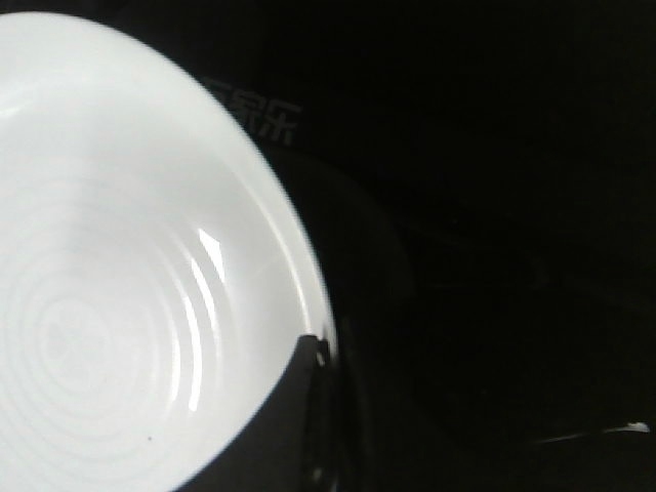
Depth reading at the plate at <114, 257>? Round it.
Relative to the camera, the plate at <114, 257> sits at a depth of 0.14 m.
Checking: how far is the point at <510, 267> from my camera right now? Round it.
The point at <510, 267> has a depth from the camera of 0.16 m.
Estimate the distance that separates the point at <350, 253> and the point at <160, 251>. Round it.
Taking depth into account, the point at <350, 253> and the point at <160, 251> are 0.07 m apart.
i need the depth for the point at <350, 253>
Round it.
The estimated depth of the point at <350, 253> from the camera is 0.17 m.
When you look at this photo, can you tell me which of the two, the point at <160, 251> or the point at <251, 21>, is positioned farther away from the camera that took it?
Comparing the point at <251, 21> and the point at <160, 251>, the more distant object is the point at <251, 21>.
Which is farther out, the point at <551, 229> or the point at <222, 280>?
Between the point at <551, 229> and the point at <222, 280>, the one lying at greater depth is the point at <551, 229>.
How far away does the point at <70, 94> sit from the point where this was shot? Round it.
The estimated depth of the point at <70, 94> from the camera is 0.14 m.
